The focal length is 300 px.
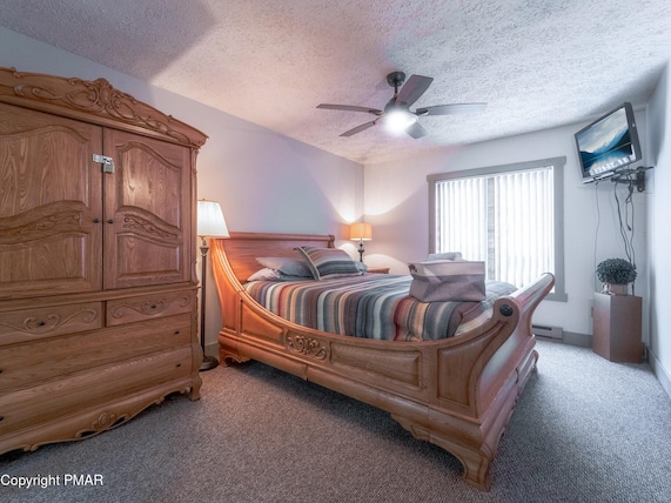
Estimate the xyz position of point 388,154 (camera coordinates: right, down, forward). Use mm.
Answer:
(821, -1518, 4708)

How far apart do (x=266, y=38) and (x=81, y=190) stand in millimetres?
1537

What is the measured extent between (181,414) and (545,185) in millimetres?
4502

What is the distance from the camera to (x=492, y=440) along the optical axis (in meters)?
1.47

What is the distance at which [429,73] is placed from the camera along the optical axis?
252cm

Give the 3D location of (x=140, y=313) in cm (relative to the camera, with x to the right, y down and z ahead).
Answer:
(-125, 39, 188)

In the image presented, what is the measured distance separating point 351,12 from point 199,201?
5.94 feet

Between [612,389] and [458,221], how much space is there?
2.57m

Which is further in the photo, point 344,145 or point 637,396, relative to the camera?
point 344,145

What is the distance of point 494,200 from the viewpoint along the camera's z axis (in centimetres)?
417

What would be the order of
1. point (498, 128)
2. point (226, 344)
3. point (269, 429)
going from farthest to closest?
point (498, 128), point (226, 344), point (269, 429)

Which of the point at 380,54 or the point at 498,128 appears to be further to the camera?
the point at 498,128

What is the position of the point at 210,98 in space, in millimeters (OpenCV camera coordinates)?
(-1226, -1504, 2908)

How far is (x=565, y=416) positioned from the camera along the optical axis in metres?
2.01

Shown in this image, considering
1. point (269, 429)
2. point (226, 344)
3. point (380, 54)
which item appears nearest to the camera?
point (269, 429)

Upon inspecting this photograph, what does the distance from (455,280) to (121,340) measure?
2052 mm

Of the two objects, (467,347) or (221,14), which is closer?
(467,347)

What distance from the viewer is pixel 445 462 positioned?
1.56 m

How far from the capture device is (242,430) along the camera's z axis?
71.1 inches

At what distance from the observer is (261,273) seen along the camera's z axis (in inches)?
115

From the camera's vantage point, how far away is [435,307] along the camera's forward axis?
1666 mm

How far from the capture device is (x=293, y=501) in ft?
4.28

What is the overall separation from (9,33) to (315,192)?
3.09m
